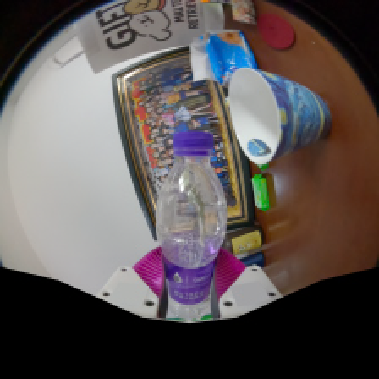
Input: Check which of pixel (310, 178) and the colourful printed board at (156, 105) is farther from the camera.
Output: The colourful printed board at (156, 105).
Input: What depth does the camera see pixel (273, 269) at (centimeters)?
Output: 33.4 cm.
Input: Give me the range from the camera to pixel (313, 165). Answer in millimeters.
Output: 151 mm.
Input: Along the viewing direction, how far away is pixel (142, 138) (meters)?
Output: 0.409 m.
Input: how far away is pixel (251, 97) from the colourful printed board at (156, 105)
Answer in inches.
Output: 12.9 in.
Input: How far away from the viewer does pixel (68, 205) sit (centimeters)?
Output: 48.7 cm.
